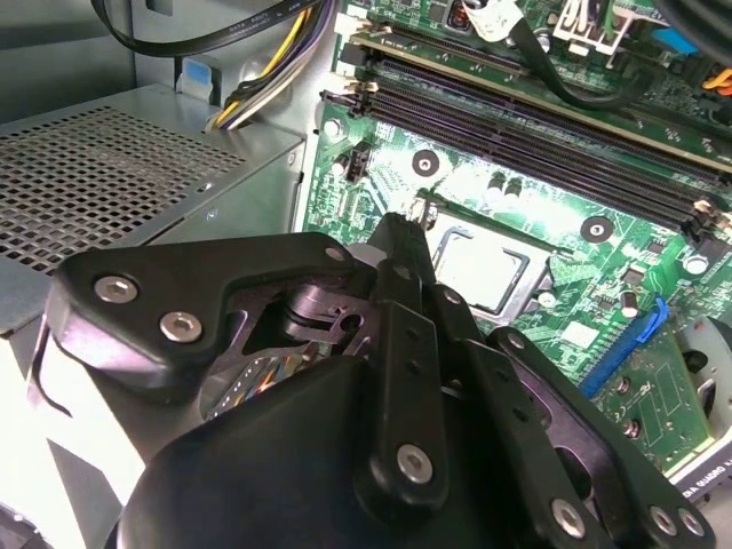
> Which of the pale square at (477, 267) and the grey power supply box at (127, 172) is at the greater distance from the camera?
The pale square is farther.
